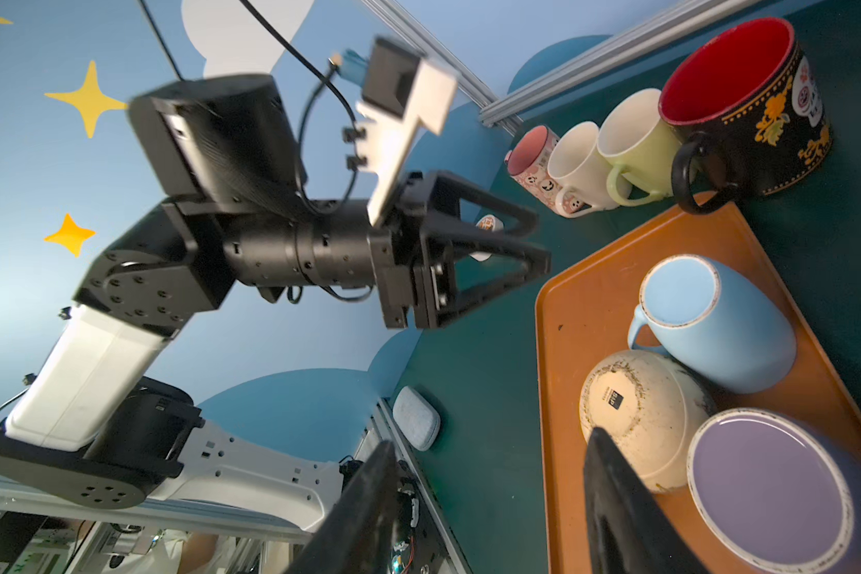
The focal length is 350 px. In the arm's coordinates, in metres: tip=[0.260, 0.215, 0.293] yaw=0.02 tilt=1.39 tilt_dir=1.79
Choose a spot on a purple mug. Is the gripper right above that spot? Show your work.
Purple mug: at (772, 487)
Where the gripper would land: (747, 551)
Gap right in the image ~ 0.024 m
Gap up in the image ~ 0.022 m
Image right, in the arm's axes = (cos(yaw), sin(yaw)) = (cos(0.02), sin(0.02)) = (1.000, 0.020)
Image up, in the arm's axes = (-sin(yaw), cos(yaw)) = (-0.020, 1.000)
Move = gap right * image right + gap up * image up = 0.024 * (1.000, 0.020) + 0.022 * (-0.020, 1.000) = (0.024, 0.022) m
New position = tip + move = (0.260, 0.215) + (0.024, 0.022) = (0.284, 0.237) m
Distance to move = sqrt(0.024**2 + 0.022**2) = 0.033 m
Lined up (within 0.02 m)? 0.033 >= 0.02, so no
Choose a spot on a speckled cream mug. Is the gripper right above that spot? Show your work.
Speckled cream mug: at (638, 407)
Where the gripper would land: (747, 551)
Gap right in the image ~ -0.028 m
Gap up in the image ~ 0.082 m
Image right, in the arm's axes = (cos(yaw), sin(yaw)) = (cos(0.02), sin(0.02)) = (1.000, 0.020)
Image up, in the arm's axes = (-sin(yaw), cos(yaw)) = (-0.020, 1.000)
Move = gap right * image right + gap up * image up = -0.028 * (1.000, 0.020) + 0.082 * (-0.020, 1.000) = (-0.030, 0.081) m
New position = tip + move = (0.260, 0.215) + (-0.030, 0.081) = (0.230, 0.296) m
Distance to move = sqrt((-0.030)**2 + 0.081**2) = 0.086 m
Lined up (within 0.02 m)? 0.086 >= 0.02, so no
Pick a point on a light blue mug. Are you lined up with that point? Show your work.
Light blue mug: at (718, 323)
Where the gripper would land: (747, 551)
Gap right in the image ~ 0.046 m (measured in the arm's xy plane; from this camera angle, the point appears left of the landing spot)
Gap up in the image ~ 0.107 m
Image right, in the arm's axes = (cos(yaw), sin(yaw)) = (cos(0.02), sin(0.02)) = (1.000, 0.020)
Image up, in the arm's axes = (-sin(yaw), cos(yaw)) = (-0.020, 1.000)
Move = gap right * image right + gap up * image up = 0.046 * (1.000, 0.020) + 0.107 * (-0.020, 1.000) = (0.044, 0.108) m
New position = tip + move = (0.260, 0.215) + (0.044, 0.108) = (0.304, 0.323) m
Distance to move = sqrt(0.044**2 + 0.108**2) = 0.117 m
Lined up (within 0.02 m)? 0.117 >= 0.02, so no
